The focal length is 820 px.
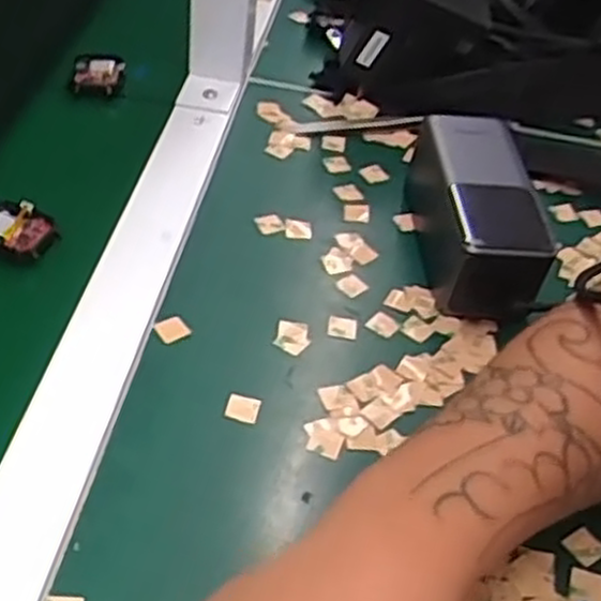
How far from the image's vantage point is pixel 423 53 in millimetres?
587

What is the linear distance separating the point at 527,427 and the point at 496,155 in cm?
23.3

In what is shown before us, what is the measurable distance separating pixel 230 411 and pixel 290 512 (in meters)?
0.063

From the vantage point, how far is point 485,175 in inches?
19.21

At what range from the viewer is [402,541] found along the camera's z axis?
26.5 centimetres

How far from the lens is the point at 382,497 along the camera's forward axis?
0.284m

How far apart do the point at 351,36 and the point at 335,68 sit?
0.029 meters

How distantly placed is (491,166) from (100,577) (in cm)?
31.9

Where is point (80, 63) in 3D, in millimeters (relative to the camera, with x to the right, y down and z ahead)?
(-162, -171, 616)

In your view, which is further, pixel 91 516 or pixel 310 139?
pixel 310 139

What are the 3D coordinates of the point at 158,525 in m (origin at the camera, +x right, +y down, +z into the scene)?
(-0.062, 0.097, 0.342)

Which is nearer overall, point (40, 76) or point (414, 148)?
point (414, 148)

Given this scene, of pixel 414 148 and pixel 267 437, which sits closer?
pixel 267 437

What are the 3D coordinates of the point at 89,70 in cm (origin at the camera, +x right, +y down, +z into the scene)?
(-15.6, -16.7, 61.7)

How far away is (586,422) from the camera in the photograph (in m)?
0.321

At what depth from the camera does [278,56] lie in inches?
26.45

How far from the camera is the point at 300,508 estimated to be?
0.359m

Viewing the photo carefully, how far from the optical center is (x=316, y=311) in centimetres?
46.0

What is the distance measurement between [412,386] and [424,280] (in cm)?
8.9

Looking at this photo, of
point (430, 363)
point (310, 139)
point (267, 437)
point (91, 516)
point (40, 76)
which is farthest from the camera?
point (40, 76)

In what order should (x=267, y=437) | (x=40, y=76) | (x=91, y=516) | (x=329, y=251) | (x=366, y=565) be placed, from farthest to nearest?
(x=40, y=76) → (x=329, y=251) → (x=267, y=437) → (x=91, y=516) → (x=366, y=565)

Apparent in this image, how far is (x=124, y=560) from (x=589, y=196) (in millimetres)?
406

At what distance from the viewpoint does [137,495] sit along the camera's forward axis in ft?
1.149
